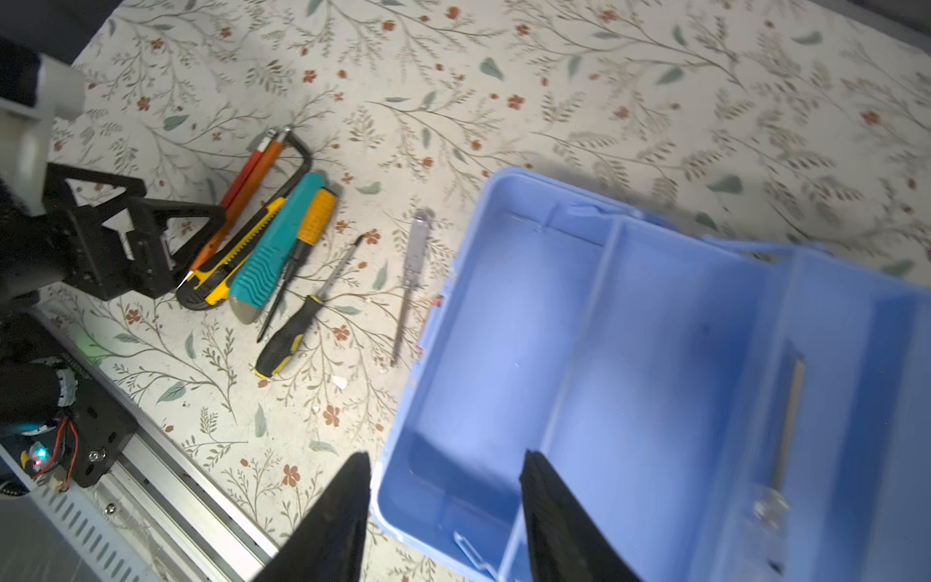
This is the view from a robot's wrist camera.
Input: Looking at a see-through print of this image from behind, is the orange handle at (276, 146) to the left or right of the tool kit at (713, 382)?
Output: Right.
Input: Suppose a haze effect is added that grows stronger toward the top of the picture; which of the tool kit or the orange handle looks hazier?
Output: The orange handle.
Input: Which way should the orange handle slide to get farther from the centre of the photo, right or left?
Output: Left.
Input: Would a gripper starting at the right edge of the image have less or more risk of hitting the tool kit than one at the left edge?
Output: More.
